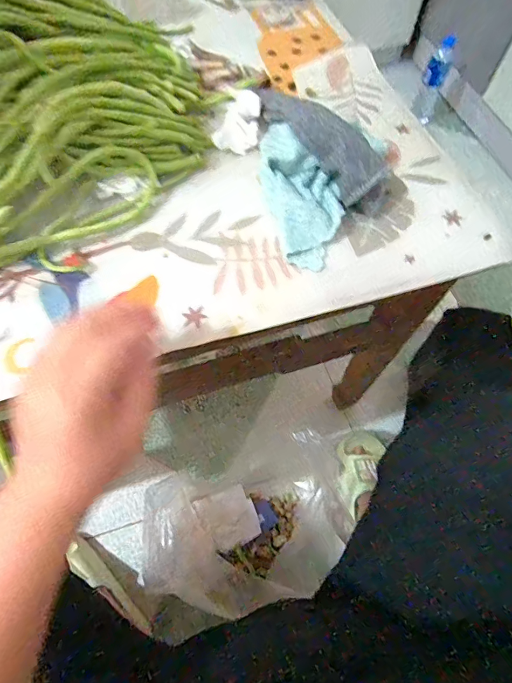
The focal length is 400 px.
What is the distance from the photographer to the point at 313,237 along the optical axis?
0.37 metres

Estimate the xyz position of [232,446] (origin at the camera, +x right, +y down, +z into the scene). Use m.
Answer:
(-0.046, 0.206, 0.782)

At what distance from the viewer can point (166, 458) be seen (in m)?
0.78

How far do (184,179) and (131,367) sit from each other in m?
0.24

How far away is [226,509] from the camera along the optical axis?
0.72 meters

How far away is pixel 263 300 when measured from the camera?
0.35m

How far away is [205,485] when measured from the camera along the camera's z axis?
73.3 cm

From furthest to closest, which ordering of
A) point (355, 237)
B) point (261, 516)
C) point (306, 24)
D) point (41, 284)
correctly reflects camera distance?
point (261, 516)
point (306, 24)
point (355, 237)
point (41, 284)

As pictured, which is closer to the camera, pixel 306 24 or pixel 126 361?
pixel 126 361

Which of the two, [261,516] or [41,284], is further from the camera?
[261,516]

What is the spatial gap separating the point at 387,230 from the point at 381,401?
520 mm

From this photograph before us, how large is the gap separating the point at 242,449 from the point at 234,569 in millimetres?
205

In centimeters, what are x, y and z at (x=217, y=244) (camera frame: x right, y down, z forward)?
(-3.6, -8.9, 37.0)

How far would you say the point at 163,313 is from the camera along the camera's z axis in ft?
1.07

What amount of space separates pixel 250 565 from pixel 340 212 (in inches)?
23.26

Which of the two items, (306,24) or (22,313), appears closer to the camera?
(22,313)

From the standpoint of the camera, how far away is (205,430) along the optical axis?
0.79 meters

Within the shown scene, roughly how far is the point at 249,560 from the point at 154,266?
55.2 centimetres

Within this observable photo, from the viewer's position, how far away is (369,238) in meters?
0.38

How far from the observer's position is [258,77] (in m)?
0.47

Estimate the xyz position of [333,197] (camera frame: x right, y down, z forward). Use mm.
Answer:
(74, -136, 380)

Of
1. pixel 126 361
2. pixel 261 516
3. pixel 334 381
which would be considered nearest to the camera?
pixel 126 361

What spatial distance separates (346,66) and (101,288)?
42.4cm
